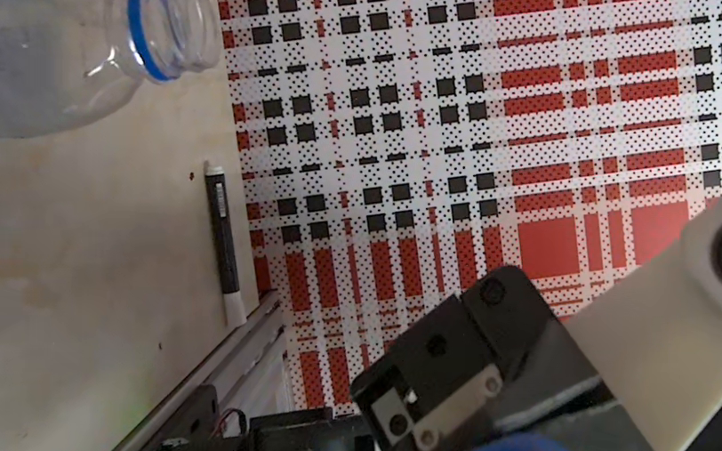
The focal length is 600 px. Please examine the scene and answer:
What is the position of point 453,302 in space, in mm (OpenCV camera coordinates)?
(31, 23, 192)

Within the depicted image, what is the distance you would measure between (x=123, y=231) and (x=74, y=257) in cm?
5.6

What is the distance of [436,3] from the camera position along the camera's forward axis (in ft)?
2.187

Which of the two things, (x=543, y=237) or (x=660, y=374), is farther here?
(x=543, y=237)

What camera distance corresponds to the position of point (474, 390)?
0.177 metres

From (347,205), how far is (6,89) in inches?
21.04

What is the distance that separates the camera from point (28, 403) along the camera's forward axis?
36.5 cm

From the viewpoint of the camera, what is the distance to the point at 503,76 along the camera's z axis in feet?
2.185

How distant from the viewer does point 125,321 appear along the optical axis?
17.94 inches

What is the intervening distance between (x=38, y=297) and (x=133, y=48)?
215 mm

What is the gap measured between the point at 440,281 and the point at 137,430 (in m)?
0.365

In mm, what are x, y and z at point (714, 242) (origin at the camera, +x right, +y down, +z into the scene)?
(98, 5, 152)

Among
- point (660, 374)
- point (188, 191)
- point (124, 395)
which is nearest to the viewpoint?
point (660, 374)

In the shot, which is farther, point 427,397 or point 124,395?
point 124,395

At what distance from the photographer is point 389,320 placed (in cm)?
74.4

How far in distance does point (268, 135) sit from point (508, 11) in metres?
0.308

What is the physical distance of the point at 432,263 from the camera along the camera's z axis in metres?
0.722

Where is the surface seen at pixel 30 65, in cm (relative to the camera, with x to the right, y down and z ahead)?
(-9.5, -4.6, 20.0)

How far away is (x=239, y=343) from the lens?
2.069ft

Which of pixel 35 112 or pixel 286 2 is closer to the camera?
pixel 35 112

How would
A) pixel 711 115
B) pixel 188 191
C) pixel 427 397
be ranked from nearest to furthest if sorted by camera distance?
pixel 427 397 < pixel 188 191 < pixel 711 115

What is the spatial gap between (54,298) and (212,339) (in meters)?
0.205

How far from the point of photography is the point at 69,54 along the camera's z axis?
202 millimetres
